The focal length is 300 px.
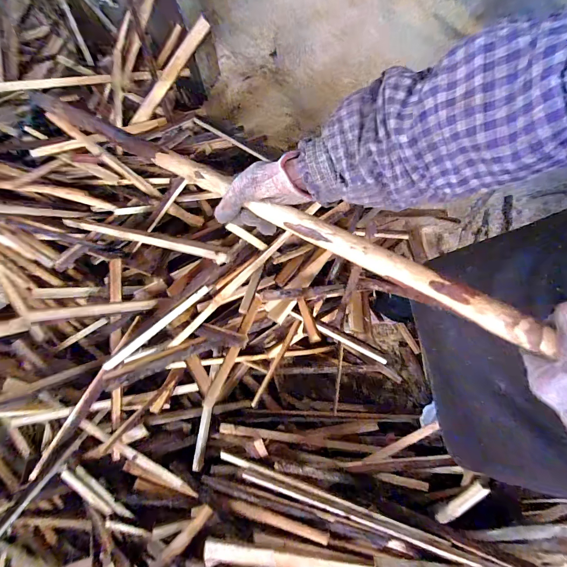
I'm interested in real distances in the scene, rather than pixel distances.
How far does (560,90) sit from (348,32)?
1.295 meters

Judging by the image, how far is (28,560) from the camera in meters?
0.769

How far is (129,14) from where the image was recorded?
0.764m

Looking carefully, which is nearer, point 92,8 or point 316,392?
point 316,392

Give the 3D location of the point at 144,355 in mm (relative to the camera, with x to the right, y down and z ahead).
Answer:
(-307, 160, 664)

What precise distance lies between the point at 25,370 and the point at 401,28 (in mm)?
1839

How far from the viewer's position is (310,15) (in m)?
1.079

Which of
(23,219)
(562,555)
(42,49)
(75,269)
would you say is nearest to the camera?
(562,555)

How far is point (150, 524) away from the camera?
0.669 meters

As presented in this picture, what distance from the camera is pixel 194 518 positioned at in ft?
2.218

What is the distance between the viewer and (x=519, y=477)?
41.9 centimetres

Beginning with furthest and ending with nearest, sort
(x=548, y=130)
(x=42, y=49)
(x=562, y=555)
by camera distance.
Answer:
(x=42, y=49) > (x=562, y=555) > (x=548, y=130)

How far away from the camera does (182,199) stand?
0.863 meters

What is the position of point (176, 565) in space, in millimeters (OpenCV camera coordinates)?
(-229, 602, 644)

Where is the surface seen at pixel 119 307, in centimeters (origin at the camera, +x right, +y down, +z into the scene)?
(-36.9, 5.4, 67.7)

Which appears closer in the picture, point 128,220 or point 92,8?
point 128,220

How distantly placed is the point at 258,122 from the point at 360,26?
607mm

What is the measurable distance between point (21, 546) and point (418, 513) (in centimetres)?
99.1

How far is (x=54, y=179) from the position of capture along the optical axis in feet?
2.794

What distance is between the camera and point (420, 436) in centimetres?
70.2

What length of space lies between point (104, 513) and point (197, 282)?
0.562 meters

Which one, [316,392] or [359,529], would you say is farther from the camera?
[316,392]

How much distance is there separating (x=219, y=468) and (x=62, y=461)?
37.4cm
